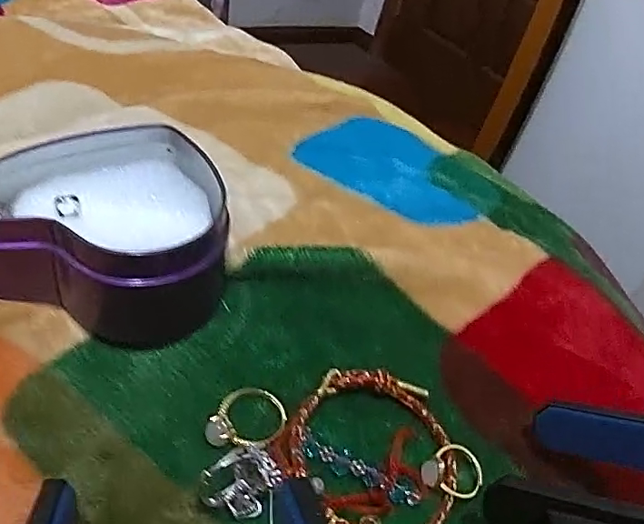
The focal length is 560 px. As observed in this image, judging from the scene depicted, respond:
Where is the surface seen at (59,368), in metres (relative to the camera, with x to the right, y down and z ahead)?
(-0.082, 0.033, 0.160)

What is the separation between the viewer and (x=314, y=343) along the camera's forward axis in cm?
19.4

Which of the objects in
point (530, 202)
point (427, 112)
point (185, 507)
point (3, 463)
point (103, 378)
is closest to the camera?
point (3, 463)

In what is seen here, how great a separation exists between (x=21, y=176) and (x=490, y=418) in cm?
20.3

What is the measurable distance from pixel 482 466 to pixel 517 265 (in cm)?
11.5

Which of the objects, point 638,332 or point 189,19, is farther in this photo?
point 189,19

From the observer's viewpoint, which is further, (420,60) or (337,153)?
(420,60)

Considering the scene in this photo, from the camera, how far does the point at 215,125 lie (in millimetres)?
298

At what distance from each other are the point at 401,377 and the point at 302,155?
14.7cm

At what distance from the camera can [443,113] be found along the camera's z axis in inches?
79.79

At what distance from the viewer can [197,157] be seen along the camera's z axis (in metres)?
0.220

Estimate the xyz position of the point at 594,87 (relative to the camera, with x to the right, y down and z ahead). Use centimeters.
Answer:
(60.5, -38.6, 106.9)

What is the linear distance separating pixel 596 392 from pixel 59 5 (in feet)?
2.285

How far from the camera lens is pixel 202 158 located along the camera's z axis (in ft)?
0.713

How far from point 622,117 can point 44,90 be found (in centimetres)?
112.3

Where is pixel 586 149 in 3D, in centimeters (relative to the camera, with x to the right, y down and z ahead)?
(59.5, -26.1, 112.8)

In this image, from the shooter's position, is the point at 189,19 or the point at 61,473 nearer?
the point at 61,473

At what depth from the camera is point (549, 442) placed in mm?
180

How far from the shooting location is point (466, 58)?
6.356 feet

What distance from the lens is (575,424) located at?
173 millimetres

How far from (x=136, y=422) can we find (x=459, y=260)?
155mm

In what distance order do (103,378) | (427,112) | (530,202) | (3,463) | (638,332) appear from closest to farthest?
(3,463) → (103,378) → (638,332) → (530,202) → (427,112)

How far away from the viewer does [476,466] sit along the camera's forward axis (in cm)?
17.1
